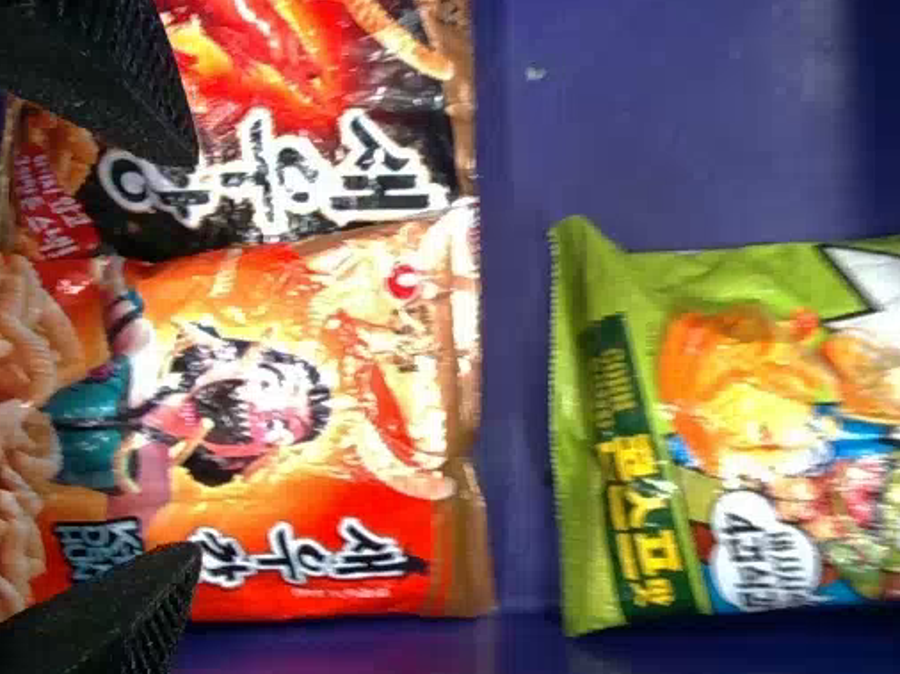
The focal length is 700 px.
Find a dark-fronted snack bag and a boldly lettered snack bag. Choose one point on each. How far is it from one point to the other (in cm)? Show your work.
Dark-fronted snack bag: pixel (324, 52), depth ≈ 27.9 cm
Boldly lettered snack bag: pixel (794, 425), depth ≈ 25.3 cm
Difference across the image ≈ 22.9 cm
Depth difference = 27.9 - 25.3 = 2.6 cm
Distance = √(difference across the image² + depth difference²) = √(22.9² + 2.6²) = 23.0 cm
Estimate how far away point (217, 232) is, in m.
0.283
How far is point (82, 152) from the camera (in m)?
0.277
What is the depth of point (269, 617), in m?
0.286
